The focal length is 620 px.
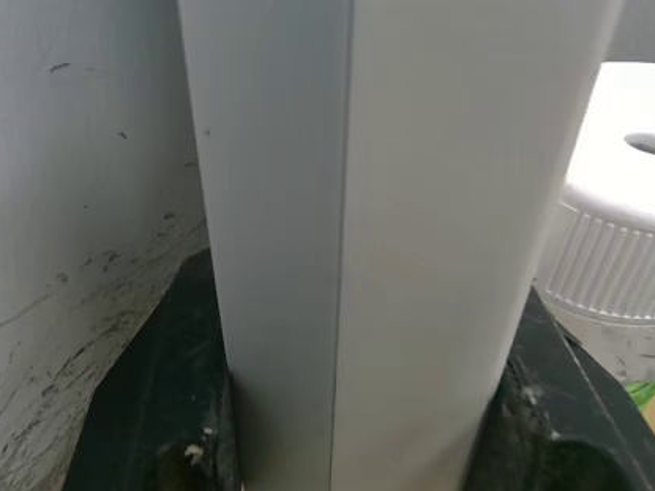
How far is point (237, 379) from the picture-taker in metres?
0.066

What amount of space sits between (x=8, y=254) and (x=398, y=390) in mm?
45

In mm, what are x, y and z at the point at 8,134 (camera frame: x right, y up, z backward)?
(-34, 12, -63)

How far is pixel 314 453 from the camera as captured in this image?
6.8 centimetres

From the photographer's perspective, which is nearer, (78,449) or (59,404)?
(78,449)

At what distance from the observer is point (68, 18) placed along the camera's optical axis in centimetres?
6.3

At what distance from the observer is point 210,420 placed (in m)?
0.059

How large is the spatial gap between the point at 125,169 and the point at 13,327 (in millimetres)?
23

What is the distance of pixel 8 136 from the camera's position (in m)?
0.063

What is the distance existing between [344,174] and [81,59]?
37 mm

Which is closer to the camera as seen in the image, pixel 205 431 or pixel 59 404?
pixel 205 431

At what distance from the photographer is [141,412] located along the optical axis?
6.0 centimetres

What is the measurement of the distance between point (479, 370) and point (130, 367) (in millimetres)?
36

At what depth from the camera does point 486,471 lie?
0.068 meters

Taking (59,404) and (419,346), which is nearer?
(419,346)

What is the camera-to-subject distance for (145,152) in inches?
3.18

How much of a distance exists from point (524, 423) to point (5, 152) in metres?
0.059

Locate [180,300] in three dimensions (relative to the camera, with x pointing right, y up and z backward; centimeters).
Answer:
(-1.9, -0.7, -7.9)

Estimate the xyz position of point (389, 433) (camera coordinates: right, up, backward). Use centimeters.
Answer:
(0.6, -1.9, -6.6)

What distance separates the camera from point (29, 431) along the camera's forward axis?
0.080 metres
